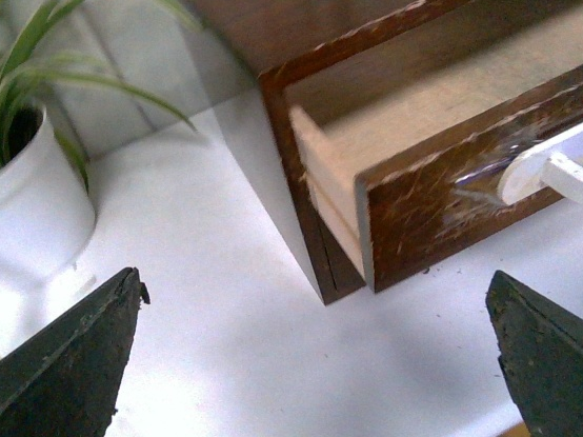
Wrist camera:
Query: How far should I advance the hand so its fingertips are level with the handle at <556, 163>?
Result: Roughly 0.075 m.
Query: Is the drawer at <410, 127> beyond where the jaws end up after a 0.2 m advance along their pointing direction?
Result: No.
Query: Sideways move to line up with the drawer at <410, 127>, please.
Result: 0.072 m to the right to line up with the drawer at <410, 127>.
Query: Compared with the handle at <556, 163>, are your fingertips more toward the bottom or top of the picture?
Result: The fingertips are nearer the bottom of the picture than the handle at <556, 163>.
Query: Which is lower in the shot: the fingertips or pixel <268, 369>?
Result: Pixel <268, 369> is lower in the shot.
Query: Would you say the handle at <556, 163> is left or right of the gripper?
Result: Pretty sure it's right.
